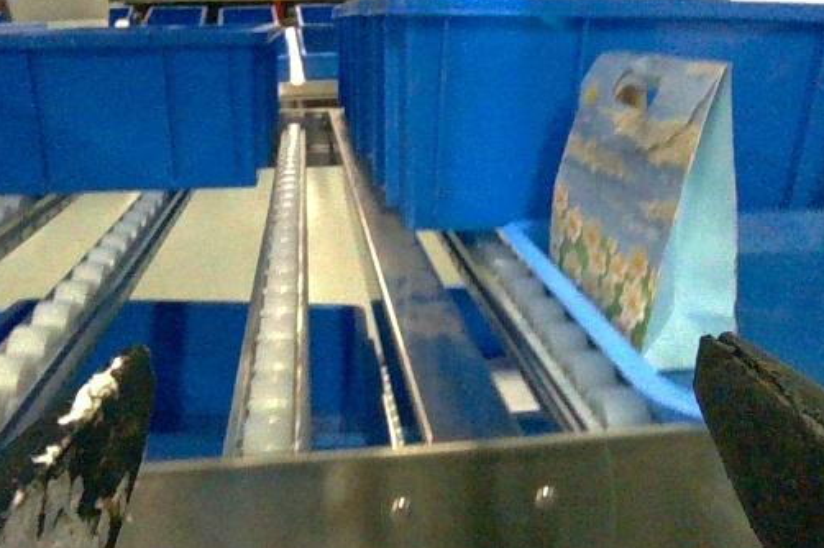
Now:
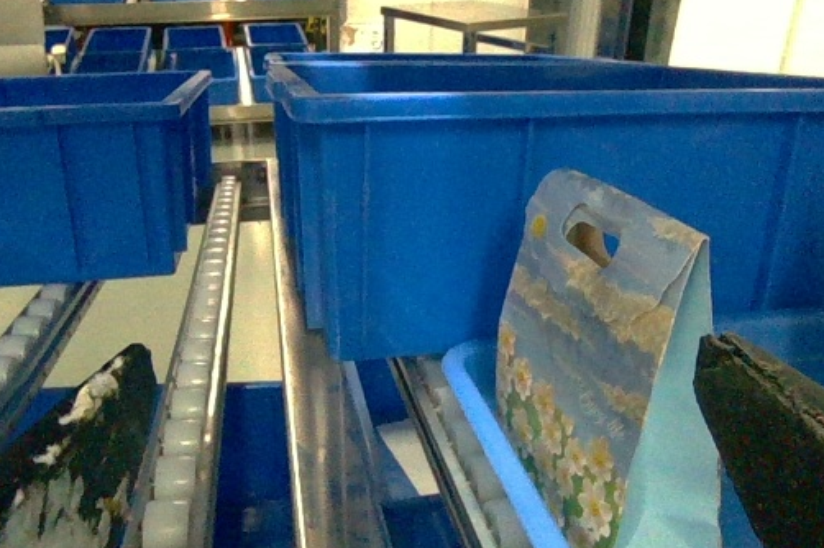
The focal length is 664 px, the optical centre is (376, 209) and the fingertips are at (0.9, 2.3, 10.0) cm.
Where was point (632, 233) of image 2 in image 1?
[669, 79]
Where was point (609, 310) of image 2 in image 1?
[649, 140]
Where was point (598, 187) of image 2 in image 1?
[643, 56]
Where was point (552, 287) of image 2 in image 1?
[601, 141]
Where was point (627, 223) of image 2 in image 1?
[666, 73]
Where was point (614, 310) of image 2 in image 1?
[653, 138]
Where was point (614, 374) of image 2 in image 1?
[651, 193]
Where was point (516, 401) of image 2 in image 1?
[567, 246]
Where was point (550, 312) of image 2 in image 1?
[599, 162]
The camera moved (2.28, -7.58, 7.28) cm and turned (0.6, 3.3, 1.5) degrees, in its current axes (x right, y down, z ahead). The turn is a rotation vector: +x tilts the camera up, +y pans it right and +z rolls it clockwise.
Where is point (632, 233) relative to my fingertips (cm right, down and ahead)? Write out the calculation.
Match in image 1: (669, 79)
Lens distortion: small
Corrected for the turn = (669, 79) rotated by (-0.6, -3.3, -1.5) degrees = (621, 82)
Disparity in y = 82 - 233 = -151 px
Pixels from centre = 82 - 209 = -127 px
Depth = (focal length · move down - pixels from centre · move ahead) / disparity = (664 · (-7.58) - (-127) · 7.28) / (-151) = (-5033.12 - (-924.56)) / (-151) = -4108.56 / (-151) = 27.2 cm
Right of the camera = (x - centre x) · depth / focal length = (632 - 376) · 27.2 / 664 = 10.5 cm
Down from the camera = (y - centre y) · depth / focal length = (233 - 209) · 27.2 / 664 = 1.0 cm
Offset = (right, down, depth) - fingertips = (10.5, 1.0, 27.2) - (0.9, 2.3, 10.0) = (9.6, -1.3, 17.2) cm
Between the fingers? no
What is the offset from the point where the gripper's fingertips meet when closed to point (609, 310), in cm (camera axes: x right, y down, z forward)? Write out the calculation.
Match in image 1: (649, 140)
Lens distortion: small
Corrected for the turn = (649, 140) rotated by (-0.6, -3.3, -1.5) degrees = (603, 142)
Disparity in y = 142 - 310 = -168 px
Pixels from centre = 142 - 209 = -67 px
Depth = (focal length · move down - pixels from centre · move ahead) / disparity = (664 · (-7.58) - (-67) · 7.28) / (-168) = (-5033.12 - (-487.76)) / (-168) = -4545.36 / (-168) = 27.1 cm
Right of the camera ≈ 9.6 cm
Down from the camera ≈ 4.2 cm
Offset = (right, down, depth) - fingertips = (9.6, 4.2, 27.1) - (0.9, 2.3, 10.0) = (8.7, 1.9, 17.1) cm
Between the fingers? no
